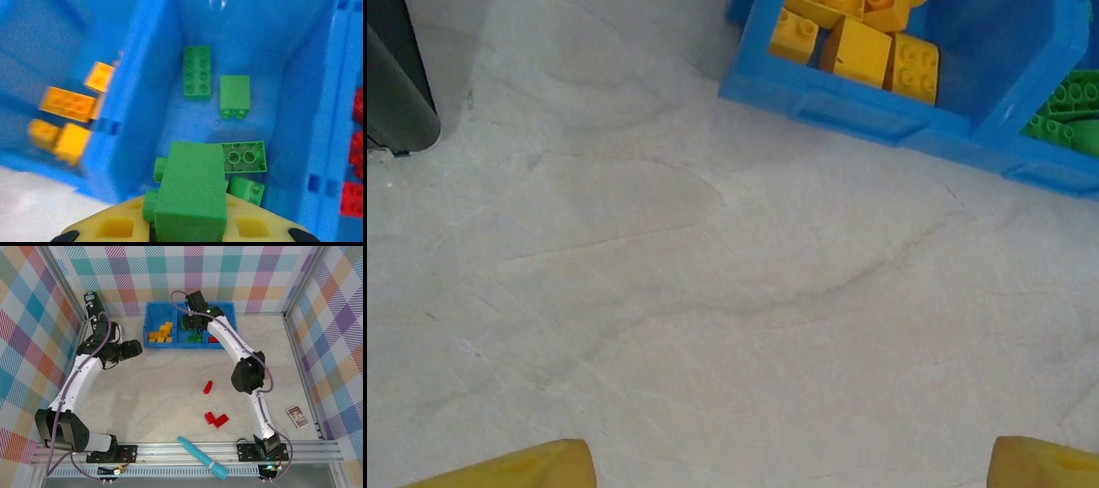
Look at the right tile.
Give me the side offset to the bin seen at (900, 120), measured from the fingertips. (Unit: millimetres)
64mm right
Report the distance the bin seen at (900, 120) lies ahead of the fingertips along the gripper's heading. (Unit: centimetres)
22.9cm
